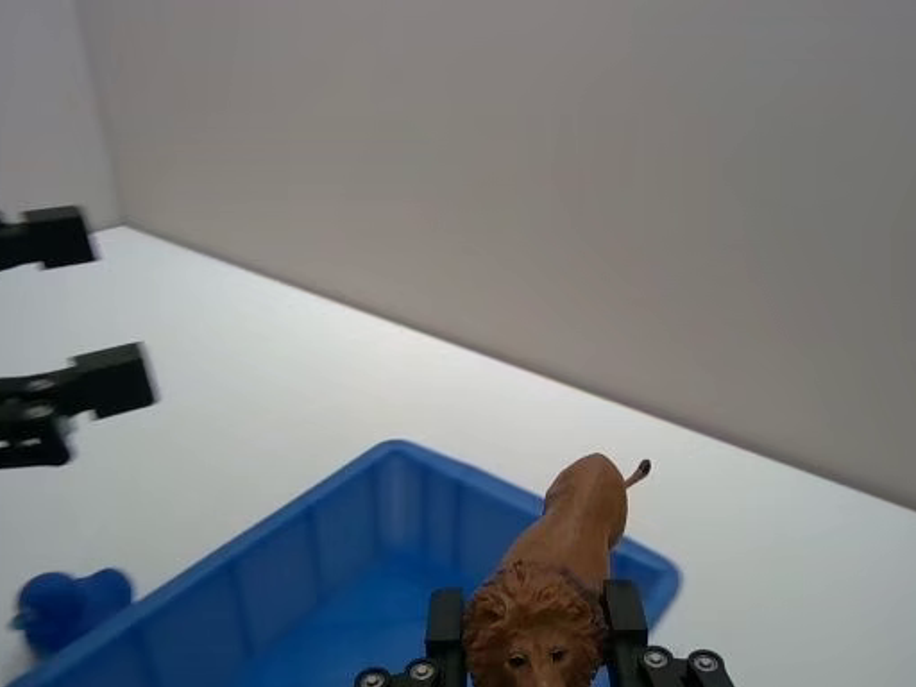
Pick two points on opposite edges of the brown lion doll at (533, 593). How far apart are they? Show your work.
True span ≈ 2.6 cm
Edge pixels: (488, 582), (599, 610)
Span in pixels = √((599 − 488)² + (610 − 582)²) = 114 px
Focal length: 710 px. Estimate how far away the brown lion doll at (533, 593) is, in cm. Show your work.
Depth = focal length × true span / span in pixels = 710 × 2.6 / 114 = 16.2 cm
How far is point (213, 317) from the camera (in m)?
0.66
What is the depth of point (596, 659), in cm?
15.7
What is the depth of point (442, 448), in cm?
51.2
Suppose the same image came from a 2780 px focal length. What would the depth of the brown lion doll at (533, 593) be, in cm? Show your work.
Depth = focal length × true span / span in pixels = 2780 × 2.6 / 114 = 63.4 cm
